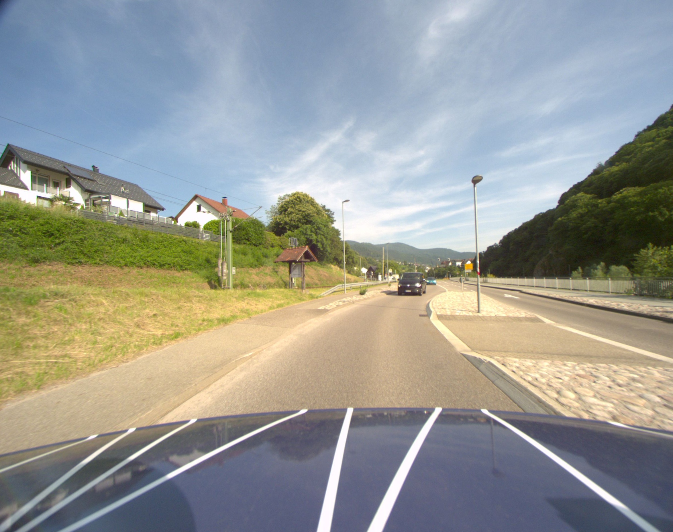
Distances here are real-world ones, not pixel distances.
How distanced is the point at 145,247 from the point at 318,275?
1030 inches

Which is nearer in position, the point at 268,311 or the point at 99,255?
the point at 268,311

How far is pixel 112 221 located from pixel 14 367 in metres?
27.9

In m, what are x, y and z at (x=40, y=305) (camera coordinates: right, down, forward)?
(-6.06, 0.83, 5.71)

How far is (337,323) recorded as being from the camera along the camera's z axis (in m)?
9.21

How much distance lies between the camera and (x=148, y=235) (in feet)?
85.2

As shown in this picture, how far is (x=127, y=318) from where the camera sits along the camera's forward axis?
257 inches

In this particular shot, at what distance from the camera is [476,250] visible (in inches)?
375

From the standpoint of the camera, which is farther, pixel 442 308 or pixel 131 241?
pixel 131 241

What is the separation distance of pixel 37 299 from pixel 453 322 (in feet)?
36.3

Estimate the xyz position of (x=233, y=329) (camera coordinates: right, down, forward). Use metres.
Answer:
(-3.02, 1.89, 7.82)

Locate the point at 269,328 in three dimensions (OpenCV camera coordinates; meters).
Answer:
(-2.05, 1.95, 8.16)

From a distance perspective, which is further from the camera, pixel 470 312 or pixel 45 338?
pixel 470 312

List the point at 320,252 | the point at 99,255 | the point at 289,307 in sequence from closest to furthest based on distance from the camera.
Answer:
1. the point at 289,307
2. the point at 99,255
3. the point at 320,252

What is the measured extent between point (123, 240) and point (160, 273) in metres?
4.38

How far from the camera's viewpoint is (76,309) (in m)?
6.03

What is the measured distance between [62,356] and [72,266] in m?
19.2

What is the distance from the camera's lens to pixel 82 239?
20456 millimetres

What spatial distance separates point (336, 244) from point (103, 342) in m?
56.2

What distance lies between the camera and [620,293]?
55.4ft

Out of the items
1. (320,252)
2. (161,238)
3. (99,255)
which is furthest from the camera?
(320,252)

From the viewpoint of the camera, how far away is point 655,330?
7.58 m

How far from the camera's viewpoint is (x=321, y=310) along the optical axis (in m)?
11.9
